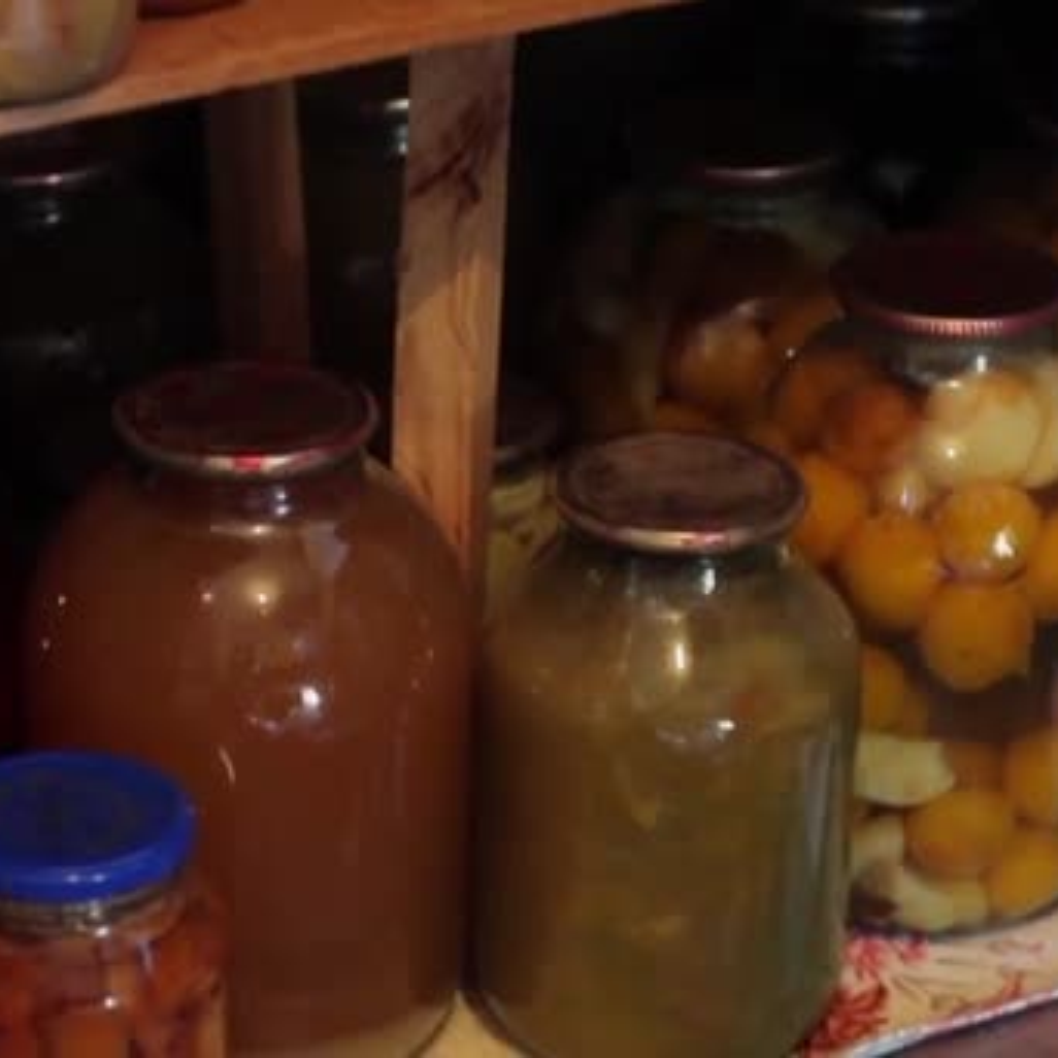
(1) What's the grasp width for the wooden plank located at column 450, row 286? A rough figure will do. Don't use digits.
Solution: three centimetres
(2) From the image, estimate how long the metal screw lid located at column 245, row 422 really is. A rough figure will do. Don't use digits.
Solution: nine centimetres
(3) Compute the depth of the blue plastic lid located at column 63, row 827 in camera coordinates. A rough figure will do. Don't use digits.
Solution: one hundred forty-eight centimetres
